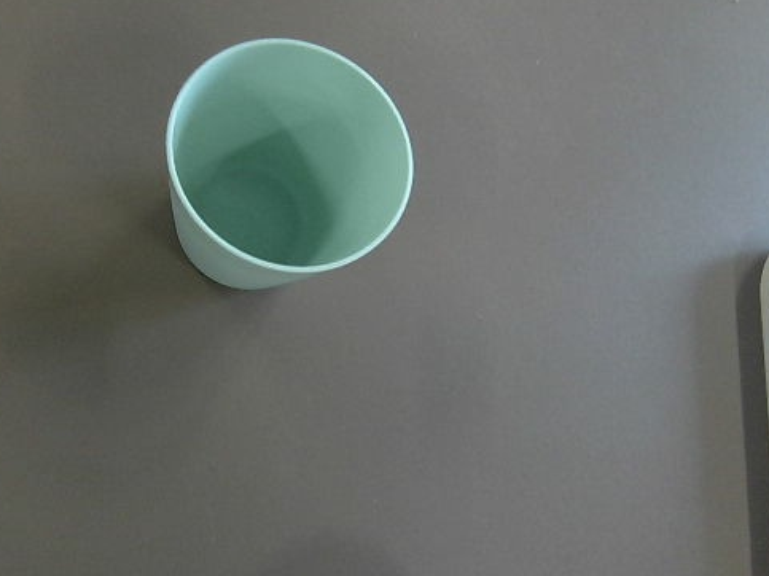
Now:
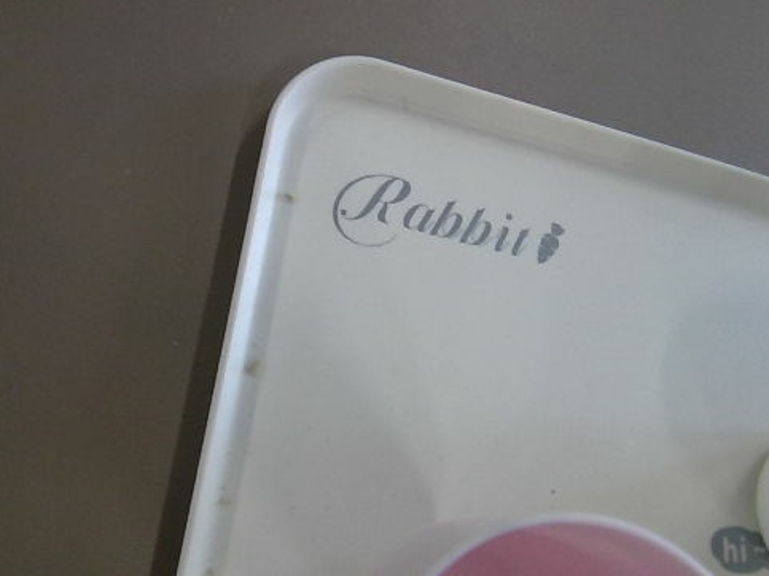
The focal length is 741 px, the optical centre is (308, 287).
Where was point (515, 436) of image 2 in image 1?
out of view
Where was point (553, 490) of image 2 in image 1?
out of view
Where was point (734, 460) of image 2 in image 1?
out of view
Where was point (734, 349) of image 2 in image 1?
out of view
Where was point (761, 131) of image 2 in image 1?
out of view
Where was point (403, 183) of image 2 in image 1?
out of view
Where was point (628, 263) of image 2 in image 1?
out of view
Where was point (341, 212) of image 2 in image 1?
out of view
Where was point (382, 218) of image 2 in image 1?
out of view
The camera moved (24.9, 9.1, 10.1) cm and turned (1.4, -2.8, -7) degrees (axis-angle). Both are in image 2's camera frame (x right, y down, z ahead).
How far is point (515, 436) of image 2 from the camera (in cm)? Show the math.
In image 1: out of view, so can't triangulate
Depth ≈ 25.7 cm
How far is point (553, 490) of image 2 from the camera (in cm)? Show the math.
In image 1: out of view, so can't triangulate
Depth ≈ 25.7 cm
